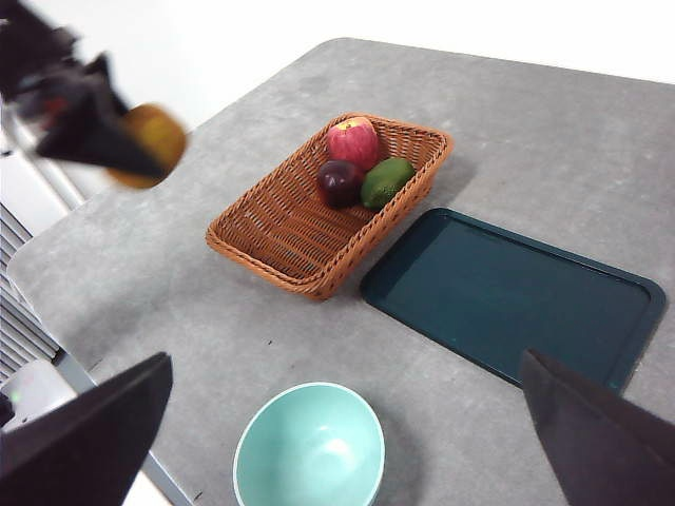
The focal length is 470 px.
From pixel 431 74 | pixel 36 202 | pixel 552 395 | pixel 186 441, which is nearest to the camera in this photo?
pixel 552 395

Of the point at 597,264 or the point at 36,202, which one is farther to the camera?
the point at 36,202

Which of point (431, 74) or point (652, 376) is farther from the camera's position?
point (431, 74)

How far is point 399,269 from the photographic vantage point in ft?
1.772

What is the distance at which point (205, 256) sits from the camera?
63.4 cm

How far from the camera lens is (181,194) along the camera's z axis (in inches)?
29.32

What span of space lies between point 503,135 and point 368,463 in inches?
19.08

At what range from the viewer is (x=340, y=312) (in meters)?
0.521

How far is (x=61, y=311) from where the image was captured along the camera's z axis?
62.0cm

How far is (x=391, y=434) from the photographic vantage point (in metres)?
0.421

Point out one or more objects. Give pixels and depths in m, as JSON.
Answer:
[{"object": "plate", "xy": [506, 290], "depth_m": 0.489}, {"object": "red fruit", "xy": [354, 140], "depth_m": 0.615}, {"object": "green fruit", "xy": [386, 180], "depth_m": 0.564}, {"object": "dark purple fruit", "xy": [340, 180], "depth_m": 0.580}]

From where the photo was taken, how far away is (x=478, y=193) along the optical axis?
1.971ft

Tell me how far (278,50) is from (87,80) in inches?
35.73

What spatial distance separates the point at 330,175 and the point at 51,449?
0.520 m

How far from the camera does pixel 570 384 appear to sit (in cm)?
10.0

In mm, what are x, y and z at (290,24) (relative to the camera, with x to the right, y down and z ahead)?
(-127, -522, 1096)

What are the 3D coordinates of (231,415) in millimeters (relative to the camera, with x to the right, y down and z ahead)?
(-112, 160, 466)

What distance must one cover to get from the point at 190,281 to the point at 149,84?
3.447 feet
